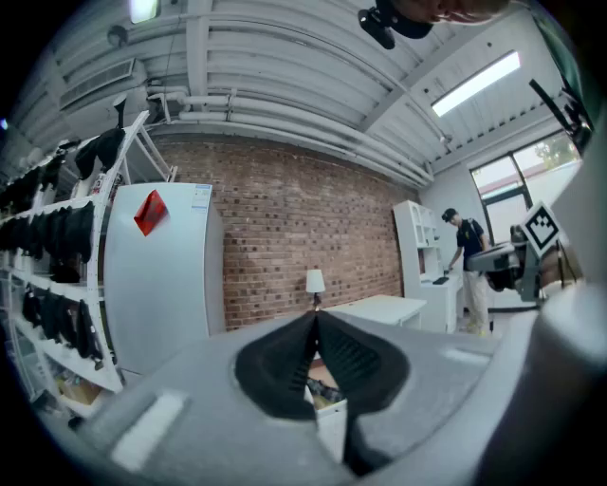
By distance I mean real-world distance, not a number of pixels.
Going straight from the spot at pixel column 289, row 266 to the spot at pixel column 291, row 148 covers 1.3 metres.
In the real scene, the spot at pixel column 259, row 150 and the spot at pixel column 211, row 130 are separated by 0.6 metres, point to point.
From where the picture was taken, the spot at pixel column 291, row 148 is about 1.5 metres away.
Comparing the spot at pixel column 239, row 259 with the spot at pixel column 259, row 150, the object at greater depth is the spot at pixel column 259, row 150.
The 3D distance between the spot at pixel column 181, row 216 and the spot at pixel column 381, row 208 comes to 2.1 metres.
